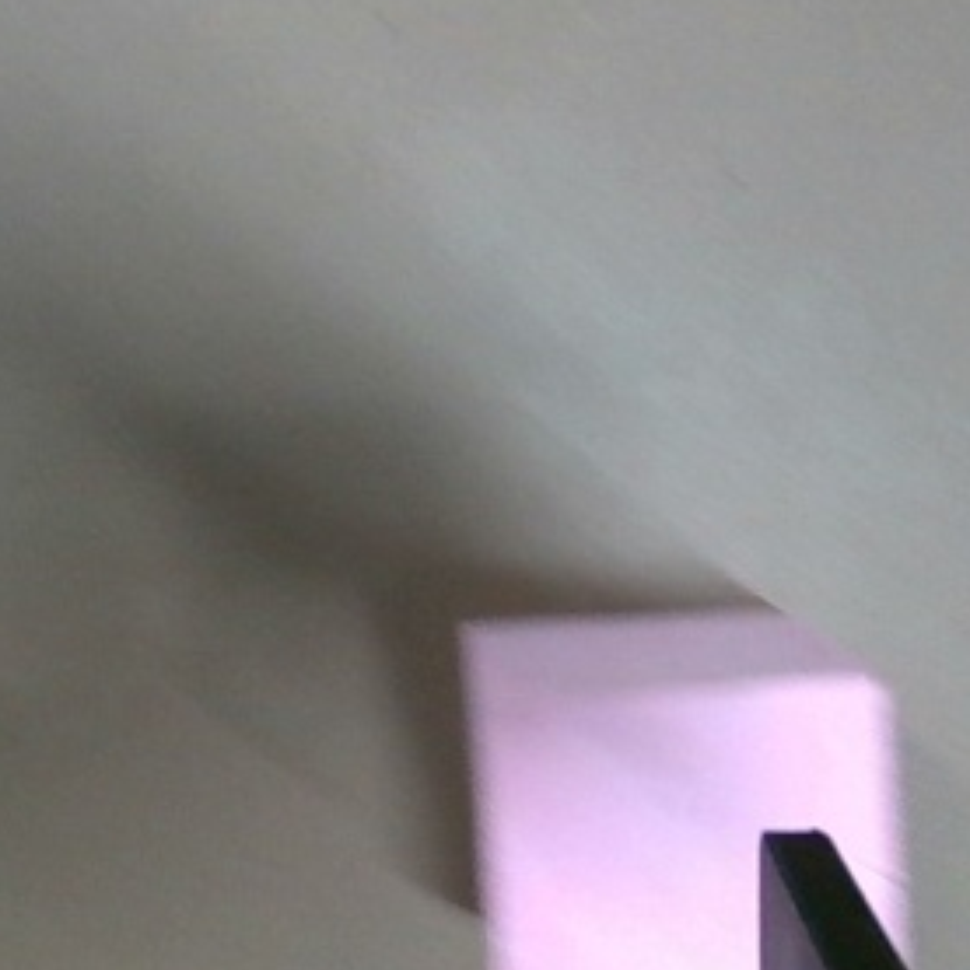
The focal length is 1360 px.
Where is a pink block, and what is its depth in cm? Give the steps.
Position in the image: (642, 744)
Edge pixels: (482, 855), (897, 818)
Size in pixels = sqrt((897 - 482)**2 + (855 - 818)**2) = 417 px
Physical size ~ 6.4 cm
Distance from the camera = focal length * physical size / size in pixels = 1360 * 6.4 / 417 = 20.9 cm
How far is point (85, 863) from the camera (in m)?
0.266
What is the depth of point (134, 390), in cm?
26.6
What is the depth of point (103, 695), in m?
0.266
